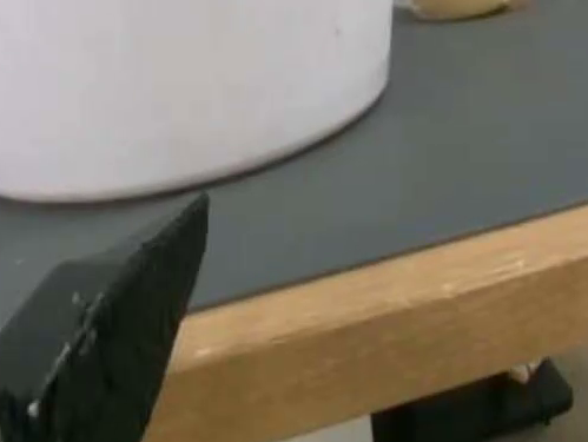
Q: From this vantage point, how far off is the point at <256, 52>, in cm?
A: 20 cm
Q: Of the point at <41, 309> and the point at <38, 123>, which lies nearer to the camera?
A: The point at <41, 309>
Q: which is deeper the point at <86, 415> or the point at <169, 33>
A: The point at <169, 33>
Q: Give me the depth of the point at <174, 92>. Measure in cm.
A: 20 cm
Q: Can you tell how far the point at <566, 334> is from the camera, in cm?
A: 15 cm
